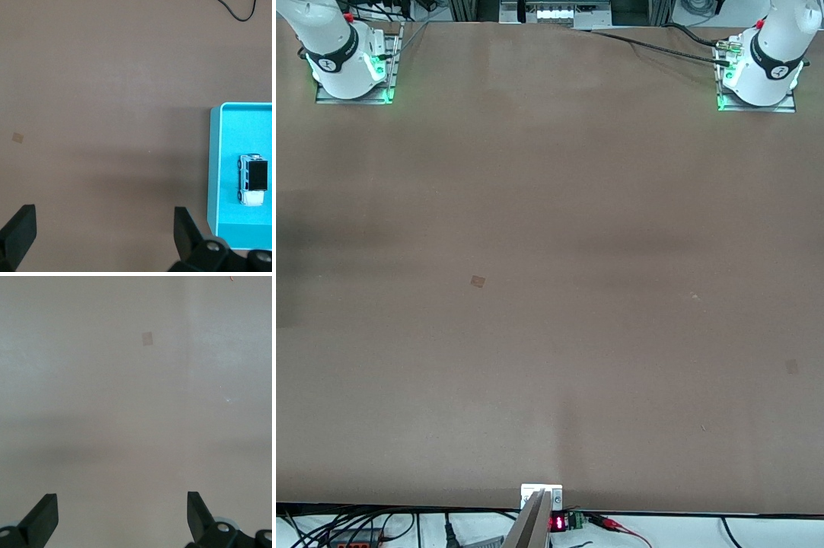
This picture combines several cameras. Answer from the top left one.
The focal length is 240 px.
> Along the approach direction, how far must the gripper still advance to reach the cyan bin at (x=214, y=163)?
36.9 centimetres
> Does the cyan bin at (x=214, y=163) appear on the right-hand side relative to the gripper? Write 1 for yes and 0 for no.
1
